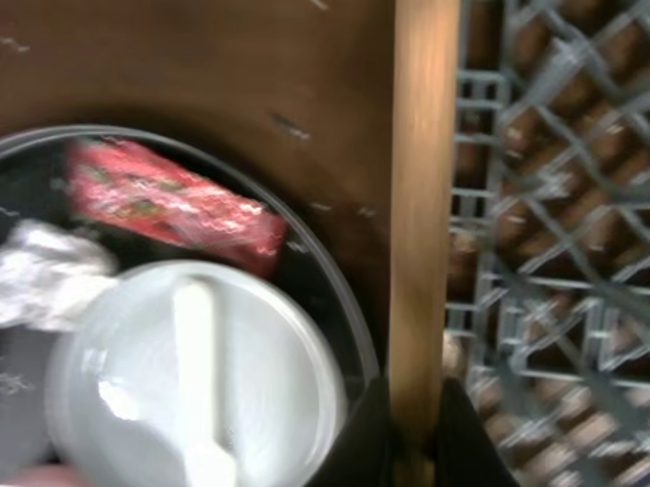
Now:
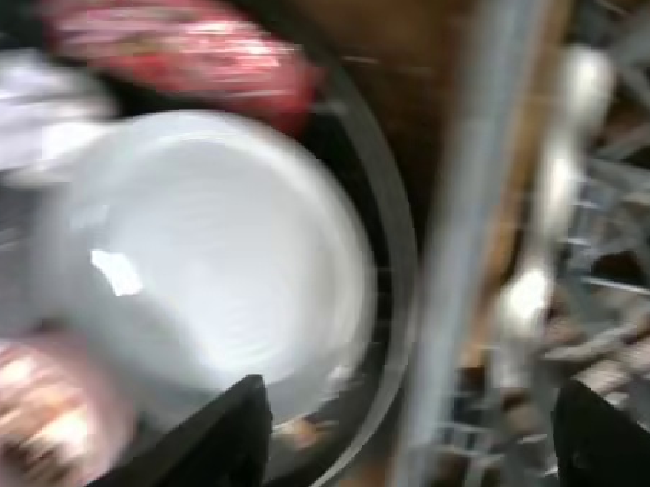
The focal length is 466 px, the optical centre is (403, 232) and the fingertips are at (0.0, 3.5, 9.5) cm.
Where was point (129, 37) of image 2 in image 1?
[132, 203]
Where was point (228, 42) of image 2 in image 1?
[210, 204]
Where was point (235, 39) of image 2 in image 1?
[215, 201]
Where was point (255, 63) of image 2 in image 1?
[232, 219]
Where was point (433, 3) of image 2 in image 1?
[369, 161]
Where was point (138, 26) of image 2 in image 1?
[139, 194]
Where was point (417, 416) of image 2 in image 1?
out of view
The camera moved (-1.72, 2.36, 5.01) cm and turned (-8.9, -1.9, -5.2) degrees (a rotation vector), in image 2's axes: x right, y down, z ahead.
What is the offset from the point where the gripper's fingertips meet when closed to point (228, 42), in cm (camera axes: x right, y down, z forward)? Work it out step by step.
Match in image 1: (210, 204)
Lens distortion: small
Without the rotation = (210, 204) rotated by (8.9, 1.9, 5.2) degrees = (230, 114)
Shift in y = 114 − 42 = 72 px
Pixels from centre = 114 − 232 = -118 px
Depth = (focal length × move down − pixels from centre × move ahead) ÷ shift = (466 × 2.36 − (-118) × 5.01) ÷ 72 = (1099.76 − (-591.18)) ÷ 72 = 1690.94 ÷ 72 = 23.5 cm
Right of the camera = (x − centre x) × depth ÷ focal length = (228 − 403) × 23.5 ÷ 466 = -8.8 cm
Down from the camera = (y − centre y) × depth ÷ focal length = (42 − 232) × 23.5 ÷ 466 = -9.6 cm
From the fingertips = (right, down, depth) − fingertips = (-8.8, -9.6, 23.5) − (0.0, 3.5, 9.5) = (-8.8, -13.1, 14.0) cm
Between the fingers? no
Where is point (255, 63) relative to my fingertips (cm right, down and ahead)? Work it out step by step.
Match in image 1: (232, 219)
Lens distortion: small
Without the rotation = (232, 219) rotated by (8.9, 1.9, 5.2) degrees = (251, 131)
Shift in y = 131 − 63 = 68 px
Pixels from centre = 131 − 232 = -101 px
Depth = (focal length × move down − pixels from centre × move ahead) ÷ shift = (466 × 2.36 − (-101) × 5.01) ÷ 68 = (1099.76 − (-506.01)) ÷ 68 = 1605.77 ÷ 68 = 23.6 cm
Right of the camera = (x − centre x) × depth ÷ focal length = (255 − 403) × 23.6 ÷ 466 = -7.5 cm
Down from the camera = (y − centre y) × depth ÷ focal length = (63 − 232) × 23.6 ÷ 466 = -8.6 cm
From the fingertips = (right, down, depth) − fingertips = (-7.5, -8.6, 23.6) − (0.0, 3.5, 9.5) = (-7.5, -12.1, 14.1) cm
Between the fingers? no
